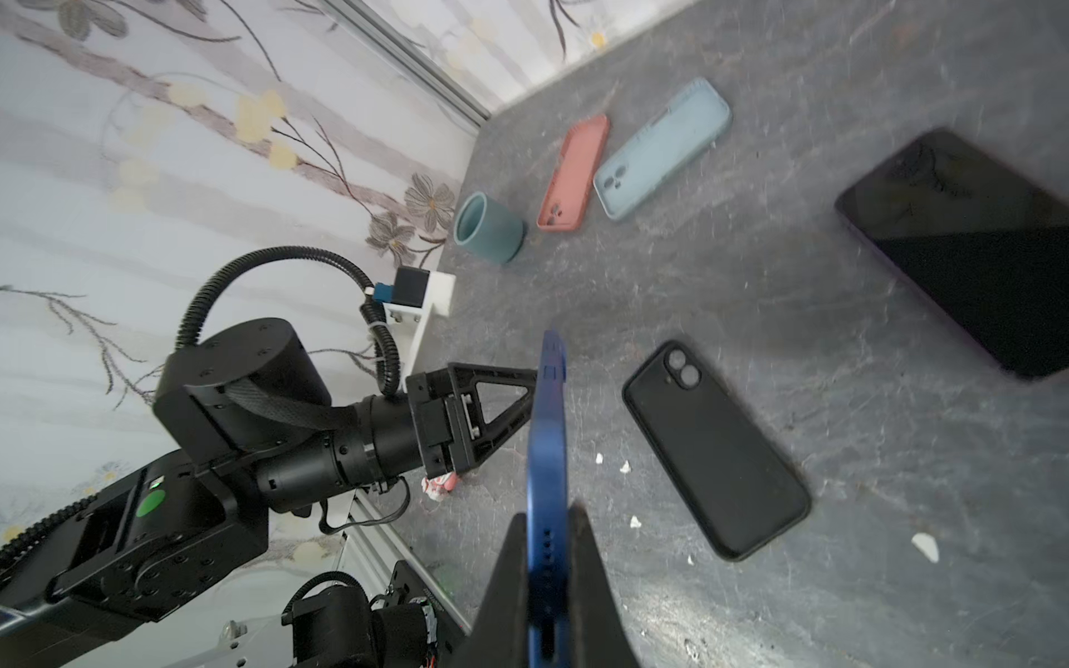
Q: Would the camera flash's light be stronger by the time it reached the blue-edged phone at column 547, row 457 than at the teal cup?
A: yes
Q: Suppose a laser rangefinder on the camera measures both. Which reflection returns later, the teal cup or the blue-edged phone?
A: the teal cup
